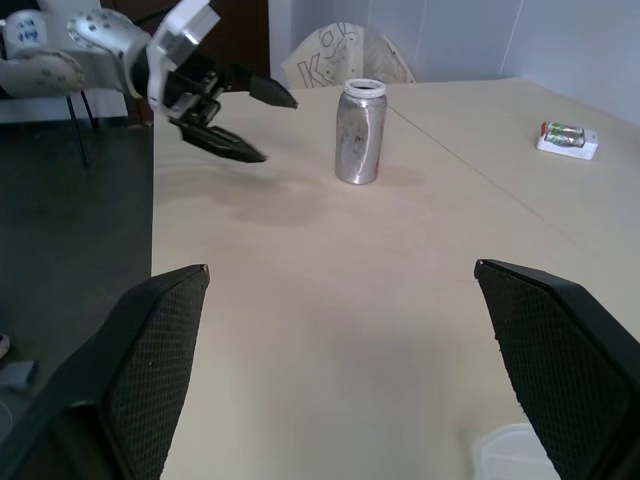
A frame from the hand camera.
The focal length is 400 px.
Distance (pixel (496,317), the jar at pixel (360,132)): 34.4 cm
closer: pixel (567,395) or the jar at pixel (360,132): Pixel (567,395)
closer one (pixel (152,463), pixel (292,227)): Pixel (152,463)
